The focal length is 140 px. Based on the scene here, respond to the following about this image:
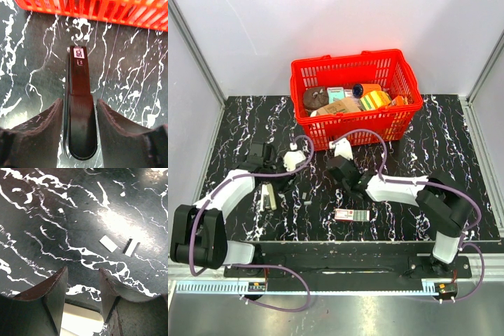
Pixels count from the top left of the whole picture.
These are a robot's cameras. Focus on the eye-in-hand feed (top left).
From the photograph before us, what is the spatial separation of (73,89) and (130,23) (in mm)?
149

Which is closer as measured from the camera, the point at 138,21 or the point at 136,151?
the point at 136,151

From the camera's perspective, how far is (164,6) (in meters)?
0.175

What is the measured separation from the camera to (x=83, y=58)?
0.594ft

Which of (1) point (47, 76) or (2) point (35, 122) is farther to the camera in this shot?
(1) point (47, 76)

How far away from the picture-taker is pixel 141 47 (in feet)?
0.789

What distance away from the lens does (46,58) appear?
0.219m

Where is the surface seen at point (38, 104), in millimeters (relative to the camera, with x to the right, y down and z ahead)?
(-70, 31, 207)

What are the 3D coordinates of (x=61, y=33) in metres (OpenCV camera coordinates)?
(-0.037, -0.084, 0.228)

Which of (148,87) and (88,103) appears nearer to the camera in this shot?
(88,103)

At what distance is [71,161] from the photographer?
200 mm

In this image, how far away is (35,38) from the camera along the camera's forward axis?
22.2cm

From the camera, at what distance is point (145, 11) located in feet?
0.624

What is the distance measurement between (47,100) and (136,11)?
18.3 centimetres

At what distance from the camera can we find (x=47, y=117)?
93 millimetres

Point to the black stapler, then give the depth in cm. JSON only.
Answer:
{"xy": [79, 66], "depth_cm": 17.6}

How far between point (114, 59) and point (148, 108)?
98mm

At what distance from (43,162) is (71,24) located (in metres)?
0.216
